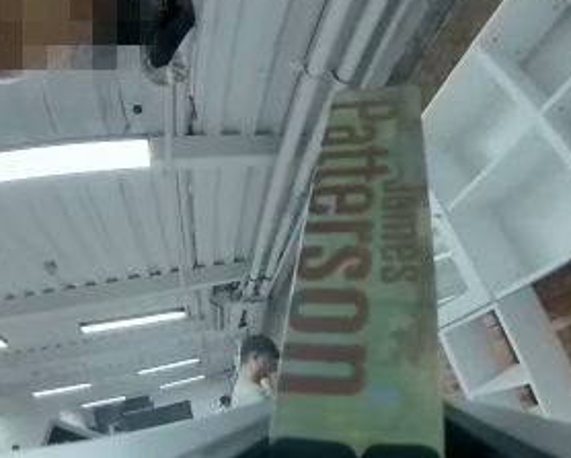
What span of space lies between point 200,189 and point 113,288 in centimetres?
165.6

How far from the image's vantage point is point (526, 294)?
2.528ft

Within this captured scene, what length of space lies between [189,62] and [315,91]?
720 millimetres

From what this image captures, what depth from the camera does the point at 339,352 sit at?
7.9cm

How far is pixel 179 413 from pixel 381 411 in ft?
16.74

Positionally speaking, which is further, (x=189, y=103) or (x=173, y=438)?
(x=189, y=103)

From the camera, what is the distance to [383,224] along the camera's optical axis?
0.317ft

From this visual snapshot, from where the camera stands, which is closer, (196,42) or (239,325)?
(196,42)

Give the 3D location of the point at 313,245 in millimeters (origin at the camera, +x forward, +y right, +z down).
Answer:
(100, 9, 5)

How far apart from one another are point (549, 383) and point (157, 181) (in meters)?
2.47

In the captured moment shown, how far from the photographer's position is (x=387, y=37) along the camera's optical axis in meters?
1.28

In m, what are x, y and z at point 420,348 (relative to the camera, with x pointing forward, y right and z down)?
(0.073, 0.035, 0.032)

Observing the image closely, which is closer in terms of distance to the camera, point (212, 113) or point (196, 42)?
point (196, 42)

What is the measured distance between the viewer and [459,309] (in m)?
0.84

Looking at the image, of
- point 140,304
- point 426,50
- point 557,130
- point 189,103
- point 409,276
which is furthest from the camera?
point 140,304

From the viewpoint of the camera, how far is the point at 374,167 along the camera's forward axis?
0.358ft

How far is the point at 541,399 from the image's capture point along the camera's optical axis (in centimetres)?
57.8

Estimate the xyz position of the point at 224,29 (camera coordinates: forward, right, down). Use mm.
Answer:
(1498, -350, -1020)

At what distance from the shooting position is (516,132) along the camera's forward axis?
0.82 metres

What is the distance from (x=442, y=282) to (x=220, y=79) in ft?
5.24

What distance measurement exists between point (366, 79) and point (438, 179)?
31.43 inches

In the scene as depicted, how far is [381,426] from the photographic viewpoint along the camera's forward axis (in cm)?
6.8

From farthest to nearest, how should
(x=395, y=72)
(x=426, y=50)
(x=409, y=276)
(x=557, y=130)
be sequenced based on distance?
(x=395, y=72), (x=426, y=50), (x=557, y=130), (x=409, y=276)
